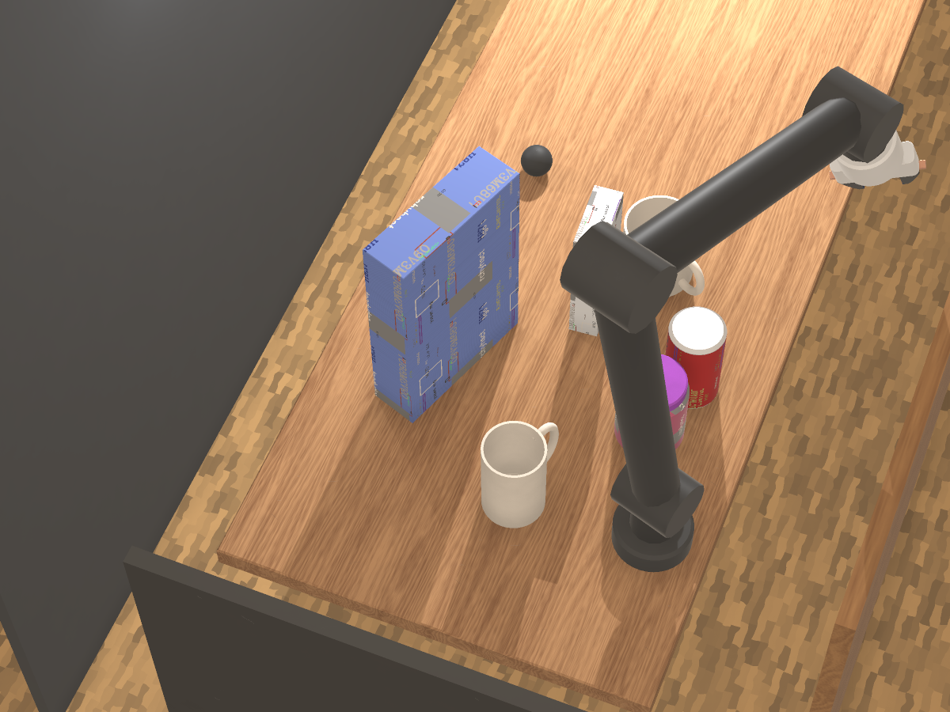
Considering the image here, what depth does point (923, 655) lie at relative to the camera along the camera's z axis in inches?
124.91

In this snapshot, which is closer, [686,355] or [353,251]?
[686,355]

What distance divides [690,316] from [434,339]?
0.958 feet

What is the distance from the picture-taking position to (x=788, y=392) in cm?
342.8

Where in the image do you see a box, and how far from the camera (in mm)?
(443, 283), 2360 mm

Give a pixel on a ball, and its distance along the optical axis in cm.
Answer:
(536, 160), 268.4 cm

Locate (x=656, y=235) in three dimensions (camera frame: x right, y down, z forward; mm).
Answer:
(159, -105, 1886)

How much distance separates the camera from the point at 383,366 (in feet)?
8.081

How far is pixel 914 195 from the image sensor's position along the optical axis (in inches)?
143.48

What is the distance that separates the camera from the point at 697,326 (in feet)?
8.002

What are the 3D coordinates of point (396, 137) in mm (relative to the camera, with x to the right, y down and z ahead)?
(-136, -377, 3725)

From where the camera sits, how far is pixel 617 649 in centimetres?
235.2

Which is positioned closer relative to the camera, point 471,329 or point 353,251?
point 471,329

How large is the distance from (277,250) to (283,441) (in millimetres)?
927

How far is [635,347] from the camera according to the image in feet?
6.377

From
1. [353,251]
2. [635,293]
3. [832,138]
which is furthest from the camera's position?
[353,251]

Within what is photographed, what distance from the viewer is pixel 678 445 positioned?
2.481 m

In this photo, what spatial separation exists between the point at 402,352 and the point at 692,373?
0.333 meters

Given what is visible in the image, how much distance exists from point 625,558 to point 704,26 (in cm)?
81.2
